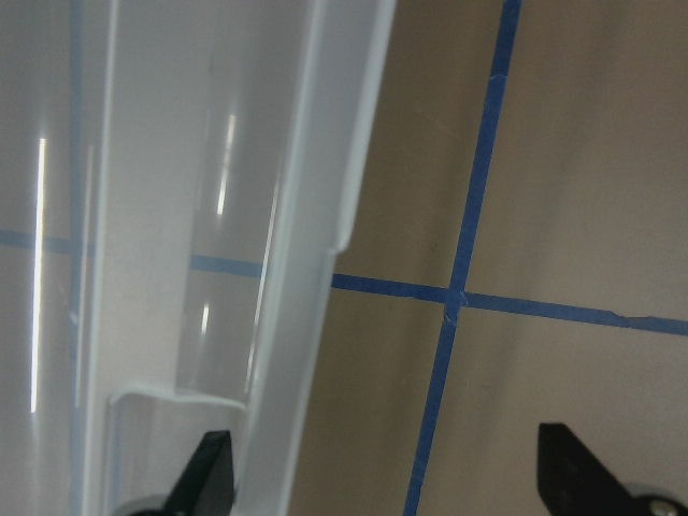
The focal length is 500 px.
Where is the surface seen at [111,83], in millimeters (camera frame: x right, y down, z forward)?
(-138, -103, 294)

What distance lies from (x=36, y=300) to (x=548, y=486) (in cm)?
32.9

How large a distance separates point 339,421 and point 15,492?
0.255 metres

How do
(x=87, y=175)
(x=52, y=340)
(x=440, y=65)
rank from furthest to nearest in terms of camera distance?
(x=52, y=340) > (x=87, y=175) > (x=440, y=65)

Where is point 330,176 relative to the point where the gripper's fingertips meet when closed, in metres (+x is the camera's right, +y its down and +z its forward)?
(-0.021, -0.107, 0.145)

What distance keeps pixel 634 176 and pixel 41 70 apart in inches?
14.13

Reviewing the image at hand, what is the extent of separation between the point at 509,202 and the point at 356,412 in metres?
0.174

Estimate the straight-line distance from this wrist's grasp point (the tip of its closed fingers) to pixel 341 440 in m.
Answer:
0.208

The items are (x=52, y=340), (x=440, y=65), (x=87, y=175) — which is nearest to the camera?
(x=440, y=65)

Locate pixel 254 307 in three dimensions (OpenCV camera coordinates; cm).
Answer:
(-6.1, 3.3, 33.0)

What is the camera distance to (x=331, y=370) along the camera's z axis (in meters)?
0.341

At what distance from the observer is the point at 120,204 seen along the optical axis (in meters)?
0.314

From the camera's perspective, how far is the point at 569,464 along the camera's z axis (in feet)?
0.410

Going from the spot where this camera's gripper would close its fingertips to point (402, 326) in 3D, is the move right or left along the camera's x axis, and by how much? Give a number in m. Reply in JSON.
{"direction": "right", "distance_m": 0.025}

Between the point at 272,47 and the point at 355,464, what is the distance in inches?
11.17

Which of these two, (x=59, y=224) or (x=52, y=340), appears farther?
(x=52, y=340)

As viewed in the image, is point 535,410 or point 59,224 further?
point 535,410

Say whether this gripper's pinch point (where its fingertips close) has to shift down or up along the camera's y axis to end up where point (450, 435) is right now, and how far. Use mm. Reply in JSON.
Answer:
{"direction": "down", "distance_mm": 67}

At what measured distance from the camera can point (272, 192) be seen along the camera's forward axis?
309mm

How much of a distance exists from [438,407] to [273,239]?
0.162 metres

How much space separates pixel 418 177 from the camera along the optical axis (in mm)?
304

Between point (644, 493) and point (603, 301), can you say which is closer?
point (603, 301)

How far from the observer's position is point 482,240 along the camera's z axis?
0.313 m

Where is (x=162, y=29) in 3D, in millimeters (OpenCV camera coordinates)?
(-105, -131, 286)

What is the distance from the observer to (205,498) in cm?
11.7

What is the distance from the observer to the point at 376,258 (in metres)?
0.319

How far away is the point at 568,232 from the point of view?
1.019 feet
